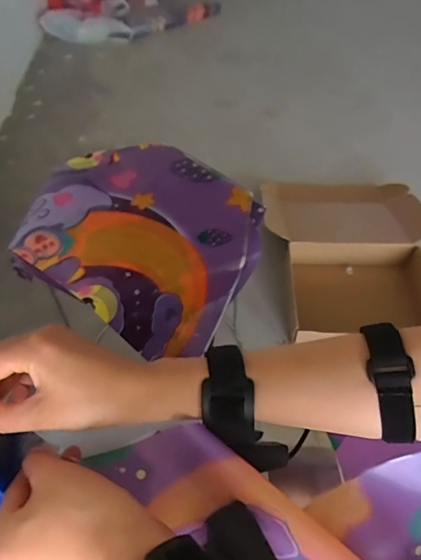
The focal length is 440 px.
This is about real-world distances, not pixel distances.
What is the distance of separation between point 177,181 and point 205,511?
519mm

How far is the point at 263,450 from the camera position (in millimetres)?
314

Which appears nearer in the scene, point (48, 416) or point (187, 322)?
point (48, 416)

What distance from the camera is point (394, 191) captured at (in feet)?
4.335

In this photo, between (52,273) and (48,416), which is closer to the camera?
(48,416)

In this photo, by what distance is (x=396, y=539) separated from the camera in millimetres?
290

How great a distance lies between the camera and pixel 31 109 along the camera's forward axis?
1.892 meters

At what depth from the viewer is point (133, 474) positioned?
0.307 meters

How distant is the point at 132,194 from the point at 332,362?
1.604ft

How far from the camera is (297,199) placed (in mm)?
1340

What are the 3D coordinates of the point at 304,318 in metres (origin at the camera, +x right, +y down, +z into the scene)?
(0.259, 0.105, 1.208)

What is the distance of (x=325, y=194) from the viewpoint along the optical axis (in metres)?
1.356

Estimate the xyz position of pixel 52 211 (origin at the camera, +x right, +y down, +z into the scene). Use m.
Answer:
(-0.232, -0.101, 0.648)

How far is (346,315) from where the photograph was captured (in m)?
1.198

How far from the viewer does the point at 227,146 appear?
172.8cm

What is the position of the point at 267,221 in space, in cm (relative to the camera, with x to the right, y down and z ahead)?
(17.6, -17.9, 135.2)

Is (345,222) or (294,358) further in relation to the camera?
(345,222)

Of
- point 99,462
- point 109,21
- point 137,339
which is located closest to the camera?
point 99,462

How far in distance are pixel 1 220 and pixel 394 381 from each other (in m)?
1.394

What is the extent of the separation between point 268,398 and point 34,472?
160 millimetres

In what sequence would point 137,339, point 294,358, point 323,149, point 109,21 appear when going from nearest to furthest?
point 294,358
point 137,339
point 323,149
point 109,21

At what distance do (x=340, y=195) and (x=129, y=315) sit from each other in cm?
99.6

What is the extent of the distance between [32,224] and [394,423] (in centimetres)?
54.4
